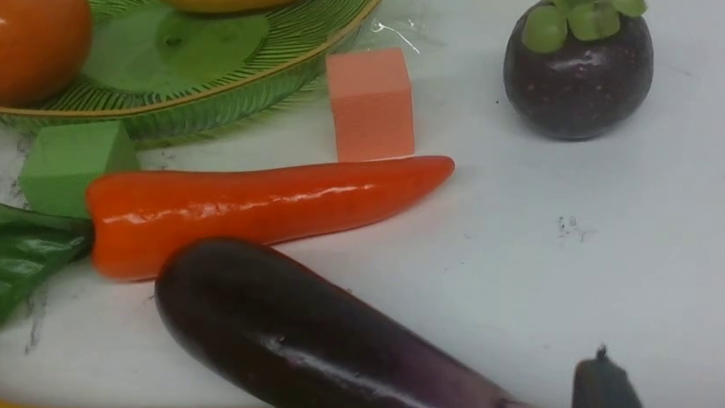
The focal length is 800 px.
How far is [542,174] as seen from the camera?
34.4cm

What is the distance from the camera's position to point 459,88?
40.0 centimetres

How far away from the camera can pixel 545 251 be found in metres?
0.310

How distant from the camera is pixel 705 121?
35.9cm

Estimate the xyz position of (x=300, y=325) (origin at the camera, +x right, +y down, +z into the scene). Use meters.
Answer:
(-0.019, 0.037, 0.243)

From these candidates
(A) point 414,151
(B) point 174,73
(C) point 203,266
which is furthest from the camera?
(B) point 174,73

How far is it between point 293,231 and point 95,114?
102mm

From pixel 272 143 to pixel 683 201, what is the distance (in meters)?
0.184

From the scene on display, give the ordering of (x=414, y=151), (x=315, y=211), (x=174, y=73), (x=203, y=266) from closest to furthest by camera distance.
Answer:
1. (x=203, y=266)
2. (x=315, y=211)
3. (x=414, y=151)
4. (x=174, y=73)

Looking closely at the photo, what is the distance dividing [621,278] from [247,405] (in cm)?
14.4

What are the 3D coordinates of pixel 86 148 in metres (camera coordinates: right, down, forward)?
(-0.113, -0.023, 0.330)

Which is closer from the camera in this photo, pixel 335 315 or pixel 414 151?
pixel 335 315

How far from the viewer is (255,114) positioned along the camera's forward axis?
1.304ft

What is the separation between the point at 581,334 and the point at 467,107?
145 millimetres

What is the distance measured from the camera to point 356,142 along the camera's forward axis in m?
0.353

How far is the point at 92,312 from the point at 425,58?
0.214m

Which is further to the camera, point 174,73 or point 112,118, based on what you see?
point 174,73

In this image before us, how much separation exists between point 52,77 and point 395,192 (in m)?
0.186

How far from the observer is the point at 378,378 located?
22.9 cm

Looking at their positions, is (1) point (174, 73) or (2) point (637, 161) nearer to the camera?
(2) point (637, 161)

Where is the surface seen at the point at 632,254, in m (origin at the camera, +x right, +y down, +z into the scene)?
(0.103, 0.019, 0.304)

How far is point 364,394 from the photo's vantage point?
228 millimetres

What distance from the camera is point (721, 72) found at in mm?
384
